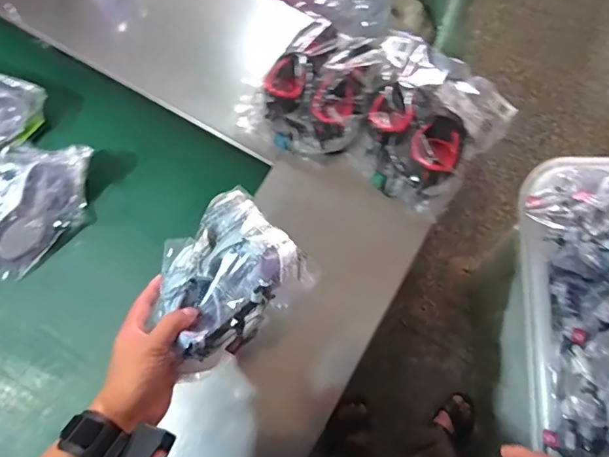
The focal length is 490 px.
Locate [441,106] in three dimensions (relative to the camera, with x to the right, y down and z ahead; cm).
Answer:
(18.7, -16.5, 63.5)

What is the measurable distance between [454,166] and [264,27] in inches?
19.44

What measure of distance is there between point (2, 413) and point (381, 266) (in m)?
0.552

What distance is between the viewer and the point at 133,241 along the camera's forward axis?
756 mm

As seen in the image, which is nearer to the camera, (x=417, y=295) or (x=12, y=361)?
(x=12, y=361)

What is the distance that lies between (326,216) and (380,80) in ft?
0.700

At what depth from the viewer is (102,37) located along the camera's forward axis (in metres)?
0.985

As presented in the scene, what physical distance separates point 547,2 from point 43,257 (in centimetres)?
166.7

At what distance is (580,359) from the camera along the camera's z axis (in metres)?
0.628

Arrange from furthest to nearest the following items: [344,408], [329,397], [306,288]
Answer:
[344,408]
[329,397]
[306,288]

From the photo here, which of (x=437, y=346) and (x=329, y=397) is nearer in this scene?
(x=329, y=397)

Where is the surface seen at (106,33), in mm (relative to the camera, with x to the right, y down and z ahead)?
(-384, -382, 979)

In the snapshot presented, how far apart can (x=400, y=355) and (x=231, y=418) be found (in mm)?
779

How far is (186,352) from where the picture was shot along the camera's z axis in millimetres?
505

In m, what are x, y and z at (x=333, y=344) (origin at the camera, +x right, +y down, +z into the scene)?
(0.044, 0.161, 0.682)

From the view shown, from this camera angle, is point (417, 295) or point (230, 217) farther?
point (417, 295)

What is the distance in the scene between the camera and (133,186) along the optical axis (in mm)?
772

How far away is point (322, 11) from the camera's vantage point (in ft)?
3.730

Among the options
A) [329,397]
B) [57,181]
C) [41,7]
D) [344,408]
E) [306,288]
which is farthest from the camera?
[344,408]

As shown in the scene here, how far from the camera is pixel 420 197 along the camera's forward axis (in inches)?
25.45

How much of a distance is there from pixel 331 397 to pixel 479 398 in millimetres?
860

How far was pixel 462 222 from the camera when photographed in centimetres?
136.1

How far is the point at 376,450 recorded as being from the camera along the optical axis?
130.9 centimetres
